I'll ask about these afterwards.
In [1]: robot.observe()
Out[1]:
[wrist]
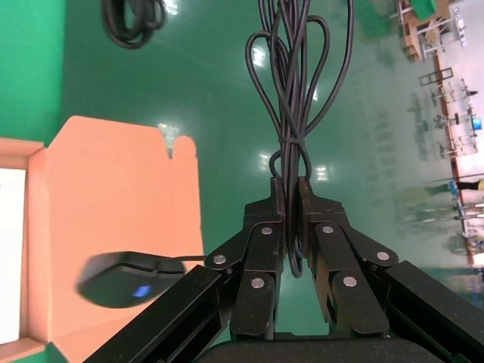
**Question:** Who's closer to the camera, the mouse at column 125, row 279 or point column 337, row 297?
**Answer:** point column 337, row 297

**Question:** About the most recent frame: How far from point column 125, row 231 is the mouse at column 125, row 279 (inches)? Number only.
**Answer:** 3

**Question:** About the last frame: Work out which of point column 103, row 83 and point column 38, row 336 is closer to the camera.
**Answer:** point column 38, row 336

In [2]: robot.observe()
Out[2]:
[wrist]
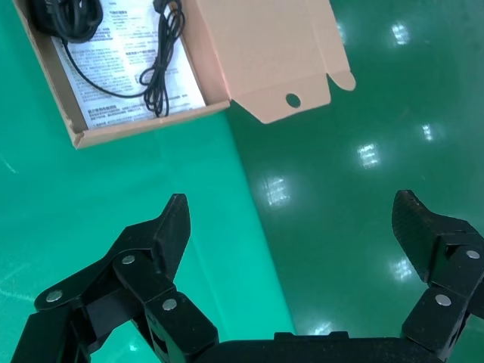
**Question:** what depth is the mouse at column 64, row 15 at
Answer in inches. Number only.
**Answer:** 14

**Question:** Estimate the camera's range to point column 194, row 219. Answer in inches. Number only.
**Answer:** 17

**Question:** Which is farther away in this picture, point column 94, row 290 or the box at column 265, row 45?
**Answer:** box at column 265, row 45

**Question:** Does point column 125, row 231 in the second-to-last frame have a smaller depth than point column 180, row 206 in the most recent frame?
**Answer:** No

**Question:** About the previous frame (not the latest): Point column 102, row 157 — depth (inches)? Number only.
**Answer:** 19

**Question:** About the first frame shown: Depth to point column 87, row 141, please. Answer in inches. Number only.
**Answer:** 18

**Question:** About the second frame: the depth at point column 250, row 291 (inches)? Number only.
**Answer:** 18

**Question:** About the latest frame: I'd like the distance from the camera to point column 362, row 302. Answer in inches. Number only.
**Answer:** 23

